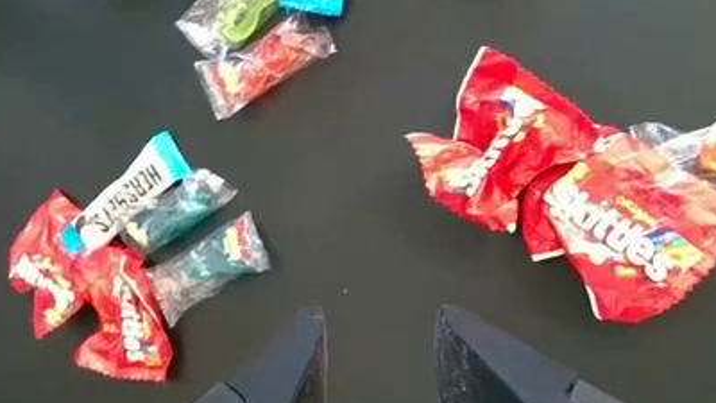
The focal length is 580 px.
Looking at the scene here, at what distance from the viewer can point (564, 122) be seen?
0.258m

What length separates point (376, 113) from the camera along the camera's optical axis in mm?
305

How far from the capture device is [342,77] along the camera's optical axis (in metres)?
0.316

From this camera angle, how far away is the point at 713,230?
0.738ft

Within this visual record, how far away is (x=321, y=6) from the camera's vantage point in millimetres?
315

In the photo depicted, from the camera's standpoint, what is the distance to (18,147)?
1.290 feet

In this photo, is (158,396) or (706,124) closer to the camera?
(706,124)

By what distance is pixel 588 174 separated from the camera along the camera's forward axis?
25.3 centimetres

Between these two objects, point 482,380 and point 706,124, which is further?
point 706,124

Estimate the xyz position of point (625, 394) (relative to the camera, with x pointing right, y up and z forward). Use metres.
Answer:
(0.113, -0.082, 0.244)

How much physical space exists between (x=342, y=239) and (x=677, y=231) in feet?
0.494

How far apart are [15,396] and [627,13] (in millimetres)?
416

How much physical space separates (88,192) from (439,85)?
0.231 m

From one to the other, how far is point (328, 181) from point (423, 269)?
0.227 ft

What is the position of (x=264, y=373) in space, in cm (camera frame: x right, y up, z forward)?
(-1.2, -2.2, 7.3)

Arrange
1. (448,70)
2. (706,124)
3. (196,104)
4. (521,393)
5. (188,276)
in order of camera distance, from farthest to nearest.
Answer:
(196,104), (188,276), (448,70), (706,124), (521,393)

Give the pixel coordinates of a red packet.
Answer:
(639, 226)

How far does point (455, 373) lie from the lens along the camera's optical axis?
0.300ft
